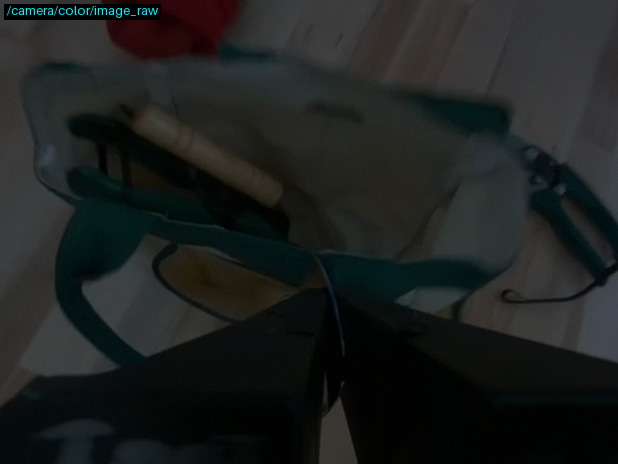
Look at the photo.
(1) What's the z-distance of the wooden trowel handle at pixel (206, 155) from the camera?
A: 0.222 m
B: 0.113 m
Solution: A
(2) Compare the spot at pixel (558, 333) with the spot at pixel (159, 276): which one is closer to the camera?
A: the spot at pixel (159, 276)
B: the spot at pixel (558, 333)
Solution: A
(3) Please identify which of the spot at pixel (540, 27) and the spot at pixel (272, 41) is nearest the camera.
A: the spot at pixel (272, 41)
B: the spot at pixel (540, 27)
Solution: A
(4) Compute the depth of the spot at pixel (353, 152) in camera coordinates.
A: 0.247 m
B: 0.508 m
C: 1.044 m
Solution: A
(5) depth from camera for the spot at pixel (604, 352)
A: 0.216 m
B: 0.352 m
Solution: B
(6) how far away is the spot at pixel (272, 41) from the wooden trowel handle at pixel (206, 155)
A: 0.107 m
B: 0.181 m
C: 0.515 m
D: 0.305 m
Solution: B
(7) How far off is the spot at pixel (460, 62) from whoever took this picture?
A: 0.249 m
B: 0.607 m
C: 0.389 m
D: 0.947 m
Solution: C
